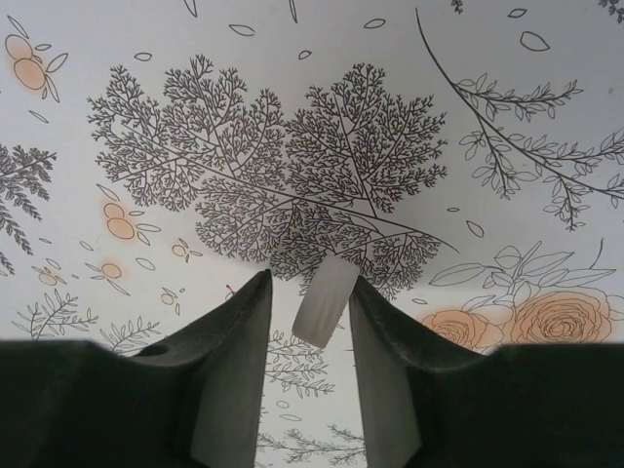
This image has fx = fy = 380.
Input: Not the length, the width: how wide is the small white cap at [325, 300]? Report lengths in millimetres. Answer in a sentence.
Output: Measured across, the small white cap at [325, 300] comes to 14 millimetres.
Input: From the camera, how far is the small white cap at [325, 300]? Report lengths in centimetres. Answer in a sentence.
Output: Measured from the camera, the small white cap at [325, 300] is 13.2 centimetres away.
